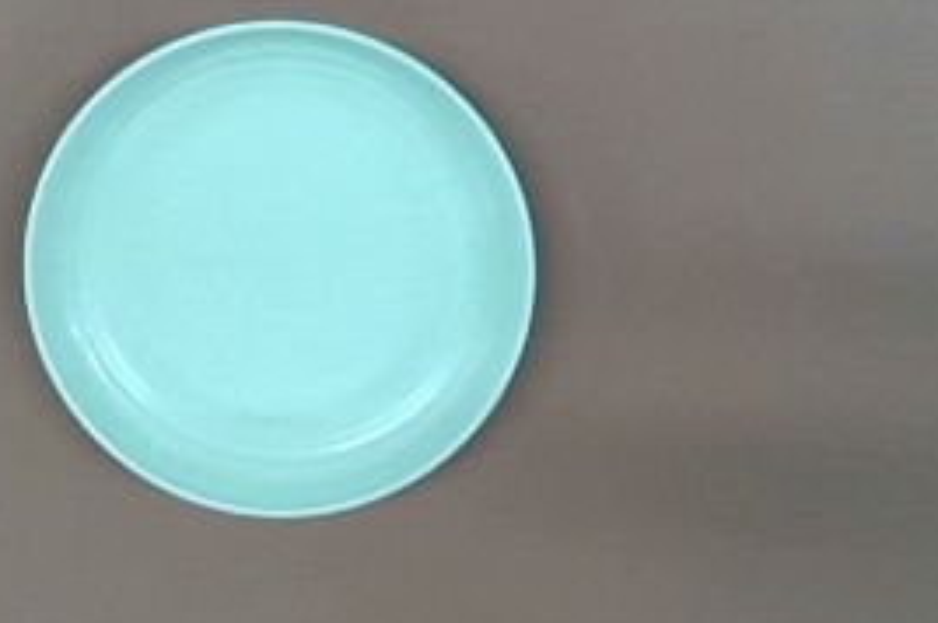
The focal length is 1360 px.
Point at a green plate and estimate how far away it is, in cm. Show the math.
Pixel: (278, 271)
Endpoints: (22, 269), (537, 269)
Size in pixels = 537 - 22 = 515 px
Real size ~ 19.9 cm
Distance from the camera = focal length * real size / size in pixels = 1360 * 19.9 / 515 = 52.6 cm
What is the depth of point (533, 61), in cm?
53.4
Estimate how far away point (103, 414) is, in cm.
54.4
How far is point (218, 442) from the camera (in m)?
0.556
